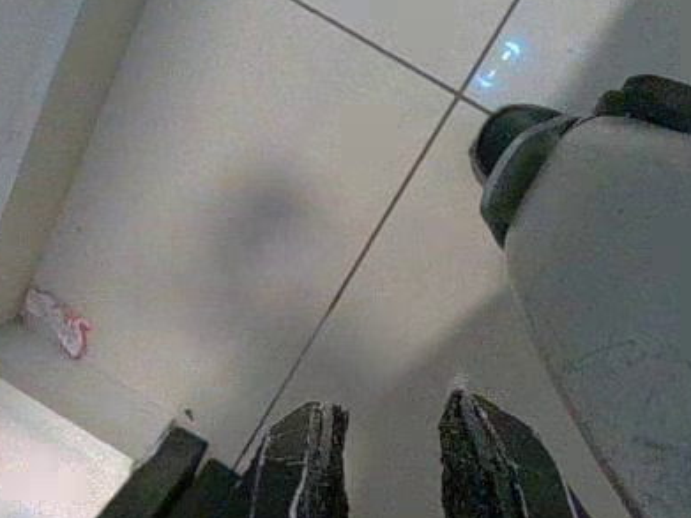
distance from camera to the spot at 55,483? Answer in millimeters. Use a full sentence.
The camera sees the spot at 55,483 at a depth of 547 mm.
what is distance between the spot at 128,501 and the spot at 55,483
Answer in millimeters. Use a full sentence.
The spot at 128,501 and the spot at 55,483 are 59 mm apart.
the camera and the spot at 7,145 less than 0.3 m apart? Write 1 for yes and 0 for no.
0
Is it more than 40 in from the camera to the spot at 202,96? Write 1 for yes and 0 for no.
0
